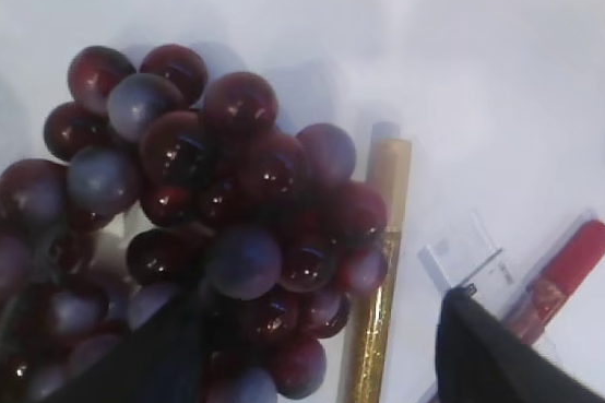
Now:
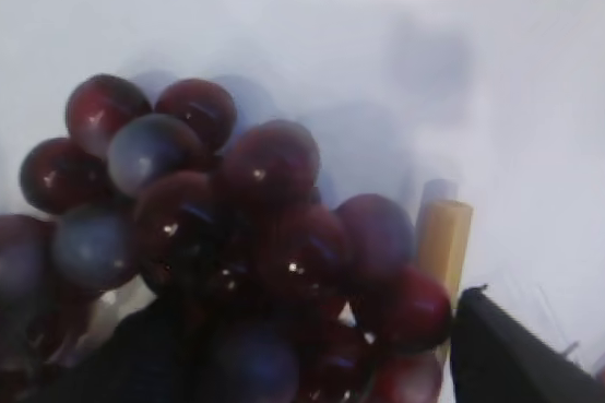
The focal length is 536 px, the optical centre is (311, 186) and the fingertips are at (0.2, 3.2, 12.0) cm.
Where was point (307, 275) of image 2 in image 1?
[278, 180]
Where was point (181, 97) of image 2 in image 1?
[161, 60]
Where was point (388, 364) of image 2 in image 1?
[344, 254]
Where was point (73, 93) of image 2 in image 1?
[72, 62]
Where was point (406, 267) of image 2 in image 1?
[353, 177]
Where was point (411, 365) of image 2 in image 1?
[360, 254]
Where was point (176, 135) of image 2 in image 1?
[160, 89]
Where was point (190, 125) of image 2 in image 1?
[171, 80]
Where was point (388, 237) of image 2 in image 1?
[337, 154]
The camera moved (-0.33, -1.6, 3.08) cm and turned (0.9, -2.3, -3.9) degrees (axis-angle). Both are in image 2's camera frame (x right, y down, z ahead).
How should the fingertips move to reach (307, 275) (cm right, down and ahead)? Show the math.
Match in image 1: (278, 180)
Lens distortion: small
Corrected for the turn = (278, 180) rotated by (-0.9, 2.3, 3.9) degrees = (300, 187)
Parallax in y = 187 - 275 = -88 px
Pixels from centre = 187 - 186 = 1 px
Depth = (focal length * move down - pixels from centre * move ahead) / parallax = (536 * (-1.6) - 1 * 3.08) / (-88) = (-857.6 - 3.08) / (-88) = -860.68 / (-88) = 9.8 cm
Right of the camera = (x - centre x) * depth / focal length = (307 - 311) * 9.8 / 536 = -0.1 cm
Down from the camera = (y - centre y) * depth / focal length = (275 - 186) * 9.8 / 536 = 1.6 cm
From the fingertips = (right, down, depth) - fingertips = (-0.1, 1.6, 9.8) - (0.2, 3.2, 12.0) = (-0.3, -1.6, -2.2) cm
Between the fingers? no
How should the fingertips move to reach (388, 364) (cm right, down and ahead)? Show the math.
Match in image 1: (344, 254)
Lens distortion: small
Corrected for the turn = (344, 254) rotated by (-0.9, 2.3, 3.9) degrees = (361, 266)
Parallax in y = 266 - 364 = -98 px
Pixels from centre = 266 - 186 = 80 px
Depth = (focal length * move down - pixels from centre * move ahead) / parallax = (536 * (-1.6) - 80 * 3.08) / (-98) = (-857.6 - 246.4) / (-98) = -1104 / (-98) = 11.3 cm
Right of the camera = (x - centre x) * depth / focal length = (388 - 311) * 11.3 / 536 = 1.6 cm
Down from the camera = (y - centre y) * depth / focal length = (364 - 186) * 11.3 / 536 = 3.8 cm
From the fingertips = (right, down, depth) - fingertips = (1.6, 3.8, 11.3) - (0.2, 3.2, 12.0) = (1.4, 0.6, -0.7) cm
Between the fingers? yes
